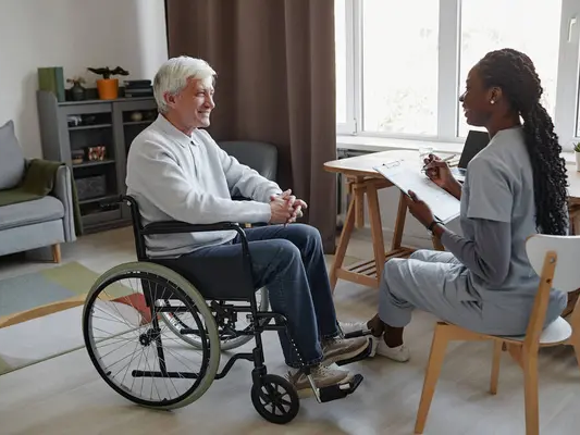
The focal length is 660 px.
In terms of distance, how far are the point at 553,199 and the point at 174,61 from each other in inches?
48.9

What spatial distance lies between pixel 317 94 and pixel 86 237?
183 centimetres

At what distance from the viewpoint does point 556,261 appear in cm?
155

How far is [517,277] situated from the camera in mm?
1729

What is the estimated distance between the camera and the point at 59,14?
174 inches

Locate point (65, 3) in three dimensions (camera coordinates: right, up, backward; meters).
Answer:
(-1.50, 1.43, -4.46)

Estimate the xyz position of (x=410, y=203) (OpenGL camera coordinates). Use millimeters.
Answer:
(343, 39, -1882)

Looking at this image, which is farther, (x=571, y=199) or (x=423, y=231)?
(x=423, y=231)

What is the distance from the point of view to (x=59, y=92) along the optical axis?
4264 mm

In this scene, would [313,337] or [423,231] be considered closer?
[313,337]

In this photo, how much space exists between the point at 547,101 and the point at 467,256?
6.36ft

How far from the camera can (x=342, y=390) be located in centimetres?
203

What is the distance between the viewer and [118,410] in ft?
7.09

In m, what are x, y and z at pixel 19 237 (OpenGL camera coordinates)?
(-1.47, -0.11, -3.61)

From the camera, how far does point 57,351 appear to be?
8.59 feet

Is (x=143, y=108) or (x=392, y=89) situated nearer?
(x=392, y=89)

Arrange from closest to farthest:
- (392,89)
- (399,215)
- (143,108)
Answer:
(399,215), (392,89), (143,108)

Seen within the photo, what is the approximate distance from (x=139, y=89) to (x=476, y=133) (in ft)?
8.74

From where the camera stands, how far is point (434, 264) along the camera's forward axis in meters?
1.94

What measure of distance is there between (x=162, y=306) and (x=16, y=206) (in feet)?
6.14

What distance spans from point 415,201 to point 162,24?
362 cm

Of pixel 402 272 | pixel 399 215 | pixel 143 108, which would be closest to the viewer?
pixel 402 272

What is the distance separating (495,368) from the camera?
214 cm
